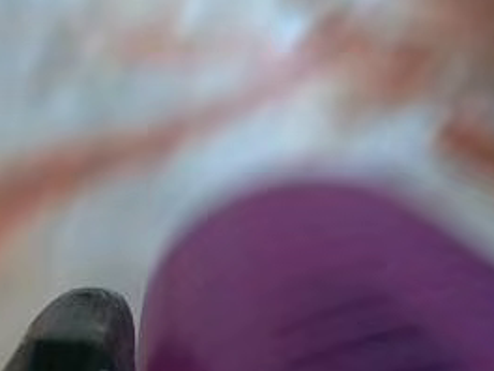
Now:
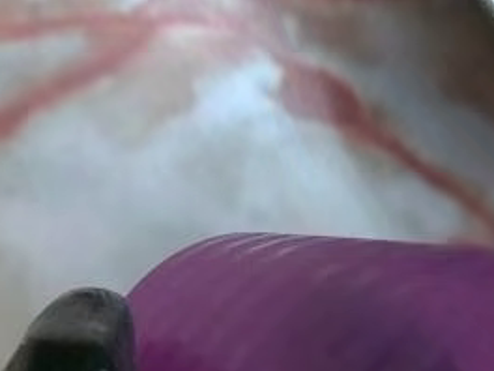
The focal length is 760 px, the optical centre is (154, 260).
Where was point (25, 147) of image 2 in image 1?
[175, 169]
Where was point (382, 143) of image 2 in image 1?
out of view
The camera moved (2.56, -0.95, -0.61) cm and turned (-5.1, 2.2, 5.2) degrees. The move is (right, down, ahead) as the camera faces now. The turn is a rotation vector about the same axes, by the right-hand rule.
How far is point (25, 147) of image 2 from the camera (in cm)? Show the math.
Match in image 1: (175, 169)
Lens distortion: small
With the camera's turn undone = (175, 169) rotated by (5.1, -2.2, -5.2) degrees = (134, 99)
Shift in x = 134 - 25 = 109 px
Pixels from centre = 134 - 154 = -20 px
Depth = (focal length * move right - pixels from centre * move ahead) / shift = (760 * 2.56 - (-20) * (-0.61)) / 109 = (1945.6 - 12.2) / 109 = 1933.4 / 109 = 17.7 cm
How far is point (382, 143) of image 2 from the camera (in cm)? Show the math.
Match in image 1: out of view, so can't triangulate
Depth ~ 17.0 cm
